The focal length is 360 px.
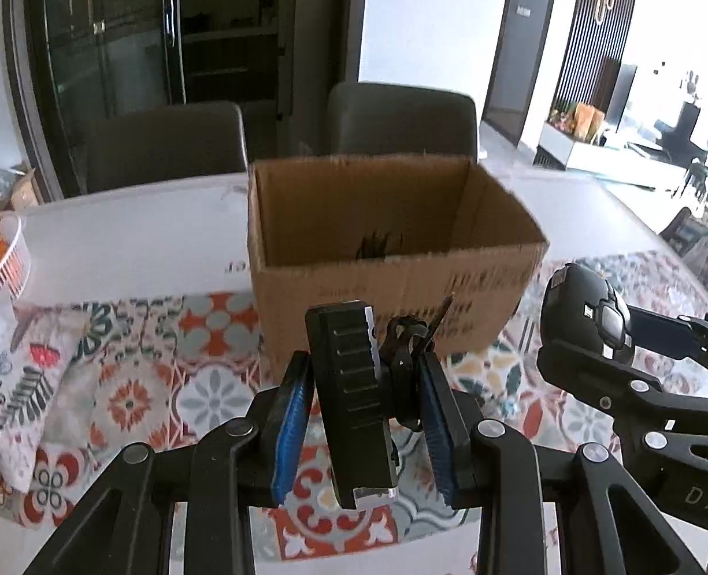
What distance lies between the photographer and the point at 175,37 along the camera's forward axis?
1008 mm

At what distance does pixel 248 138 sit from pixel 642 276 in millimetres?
2539

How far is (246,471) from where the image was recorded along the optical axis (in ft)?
0.231

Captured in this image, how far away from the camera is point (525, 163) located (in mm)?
2540

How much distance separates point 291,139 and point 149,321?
1451 millimetres

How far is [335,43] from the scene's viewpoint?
122.2cm

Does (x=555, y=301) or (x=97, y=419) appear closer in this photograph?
(x=555, y=301)

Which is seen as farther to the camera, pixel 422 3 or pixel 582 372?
pixel 422 3

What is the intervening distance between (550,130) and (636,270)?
90.39 inches

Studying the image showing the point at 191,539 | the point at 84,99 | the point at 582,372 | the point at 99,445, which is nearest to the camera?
the point at 191,539

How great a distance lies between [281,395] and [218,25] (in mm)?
3524

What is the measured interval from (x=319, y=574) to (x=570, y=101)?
310.1 centimetres

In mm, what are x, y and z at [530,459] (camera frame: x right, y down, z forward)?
(38, 38, 65)

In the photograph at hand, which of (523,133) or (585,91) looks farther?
(523,133)

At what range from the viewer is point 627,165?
2.194 metres

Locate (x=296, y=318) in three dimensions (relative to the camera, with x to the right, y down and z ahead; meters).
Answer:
(-0.042, 0.023, 0.254)

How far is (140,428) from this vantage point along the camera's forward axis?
270 mm

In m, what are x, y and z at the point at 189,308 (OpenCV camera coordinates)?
(-0.189, 0.025, 0.378)

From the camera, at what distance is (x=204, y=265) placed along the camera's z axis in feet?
1.407

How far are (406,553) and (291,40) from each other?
1.689 m

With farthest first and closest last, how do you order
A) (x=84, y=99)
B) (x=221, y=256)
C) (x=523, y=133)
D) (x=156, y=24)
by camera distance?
(x=523, y=133) > (x=84, y=99) > (x=156, y=24) > (x=221, y=256)

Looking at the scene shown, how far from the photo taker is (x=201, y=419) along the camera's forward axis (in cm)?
28.9

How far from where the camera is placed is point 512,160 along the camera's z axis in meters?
2.543
